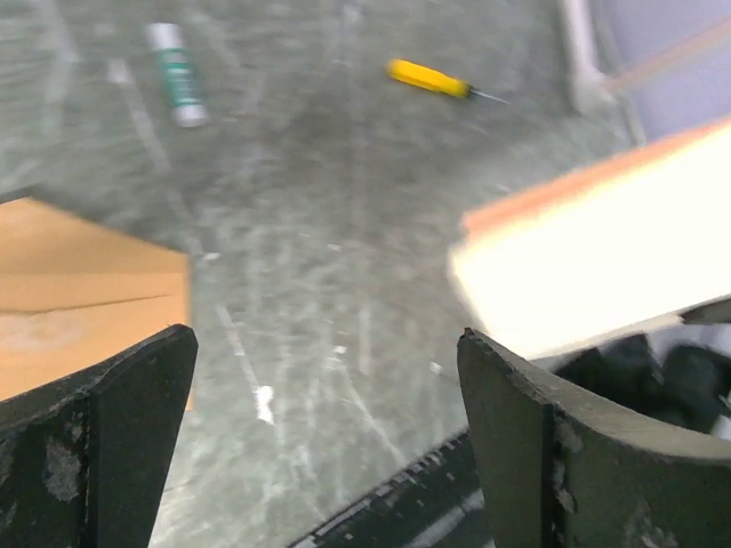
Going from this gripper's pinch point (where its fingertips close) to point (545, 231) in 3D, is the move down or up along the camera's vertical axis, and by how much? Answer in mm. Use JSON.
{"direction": "up", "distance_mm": 36}

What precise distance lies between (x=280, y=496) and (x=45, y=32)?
0.419 m

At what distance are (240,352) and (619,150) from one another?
1.817 feet

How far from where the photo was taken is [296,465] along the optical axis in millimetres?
428

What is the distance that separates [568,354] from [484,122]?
0.288 meters

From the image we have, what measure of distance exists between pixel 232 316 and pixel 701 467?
39.4 centimetres

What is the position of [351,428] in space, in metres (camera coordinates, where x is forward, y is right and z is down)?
(0.454, -0.014, 0.143)

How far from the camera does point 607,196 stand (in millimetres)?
196

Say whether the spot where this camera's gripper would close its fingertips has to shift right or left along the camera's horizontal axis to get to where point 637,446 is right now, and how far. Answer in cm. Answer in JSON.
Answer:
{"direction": "right", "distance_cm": 4.8}

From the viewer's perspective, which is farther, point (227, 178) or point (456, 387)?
point (456, 387)

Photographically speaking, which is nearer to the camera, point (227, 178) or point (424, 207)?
point (227, 178)

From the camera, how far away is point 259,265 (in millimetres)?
428

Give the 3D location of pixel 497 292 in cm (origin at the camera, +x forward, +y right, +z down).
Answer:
(21.9, 5.7, 0.8)

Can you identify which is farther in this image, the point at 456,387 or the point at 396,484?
the point at 456,387

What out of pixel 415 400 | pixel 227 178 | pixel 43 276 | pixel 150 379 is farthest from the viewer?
pixel 415 400

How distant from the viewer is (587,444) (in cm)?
7.0

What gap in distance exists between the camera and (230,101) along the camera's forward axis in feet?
1.408

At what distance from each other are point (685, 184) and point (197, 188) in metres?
0.345

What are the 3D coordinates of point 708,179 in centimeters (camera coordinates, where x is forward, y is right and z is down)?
(18.8, 12.8, -3.5)

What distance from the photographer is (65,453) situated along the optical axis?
78 millimetres

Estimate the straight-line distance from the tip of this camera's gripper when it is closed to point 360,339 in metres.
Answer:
0.320

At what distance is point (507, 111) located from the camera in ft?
1.890

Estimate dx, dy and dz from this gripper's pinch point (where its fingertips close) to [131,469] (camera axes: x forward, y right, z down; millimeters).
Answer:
(-47, -37, 23)

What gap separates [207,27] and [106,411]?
0.422 meters

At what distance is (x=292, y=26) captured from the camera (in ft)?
1.518

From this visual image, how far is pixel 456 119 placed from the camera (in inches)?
21.28

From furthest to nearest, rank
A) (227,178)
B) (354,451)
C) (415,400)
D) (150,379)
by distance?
(415,400) → (354,451) → (227,178) → (150,379)
